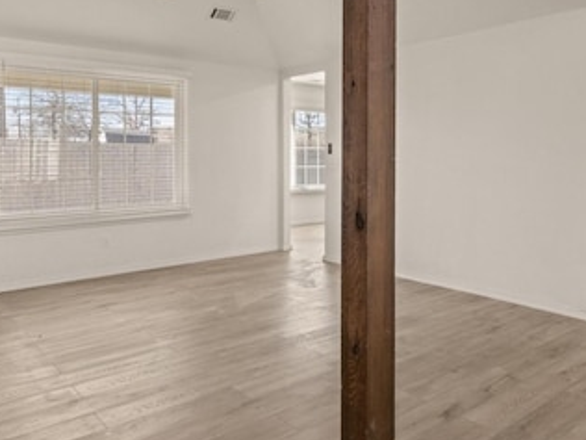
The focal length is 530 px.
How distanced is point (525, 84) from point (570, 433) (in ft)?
9.61

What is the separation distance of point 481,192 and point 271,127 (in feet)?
10.8

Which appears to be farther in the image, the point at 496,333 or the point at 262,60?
the point at 262,60

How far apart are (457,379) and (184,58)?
15.9 feet

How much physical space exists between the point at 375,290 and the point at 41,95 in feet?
15.6

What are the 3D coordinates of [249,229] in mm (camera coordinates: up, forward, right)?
(-86, 7124, -517)

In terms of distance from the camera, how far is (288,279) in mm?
5714

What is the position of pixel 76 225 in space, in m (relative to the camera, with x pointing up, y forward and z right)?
(-0.01, 5.96, -2.17)

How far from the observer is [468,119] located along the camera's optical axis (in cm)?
483

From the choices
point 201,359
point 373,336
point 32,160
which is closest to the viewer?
point 373,336

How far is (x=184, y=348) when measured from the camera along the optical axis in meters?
3.84

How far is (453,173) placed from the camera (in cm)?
504

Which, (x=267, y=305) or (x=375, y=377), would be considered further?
(x=267, y=305)

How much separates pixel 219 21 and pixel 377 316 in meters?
4.63

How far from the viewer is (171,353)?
3.76 metres

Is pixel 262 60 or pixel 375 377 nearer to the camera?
pixel 375 377

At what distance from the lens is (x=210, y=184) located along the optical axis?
6761mm

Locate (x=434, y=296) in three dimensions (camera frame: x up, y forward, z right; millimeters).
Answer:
(-685, 4874, 1320)

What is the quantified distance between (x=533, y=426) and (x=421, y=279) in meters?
2.95

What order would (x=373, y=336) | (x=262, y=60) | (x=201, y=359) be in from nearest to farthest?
(x=373, y=336) → (x=201, y=359) → (x=262, y=60)

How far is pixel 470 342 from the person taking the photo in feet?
12.0

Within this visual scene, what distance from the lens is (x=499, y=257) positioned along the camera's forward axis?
15.3 ft

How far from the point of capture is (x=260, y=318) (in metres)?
4.41
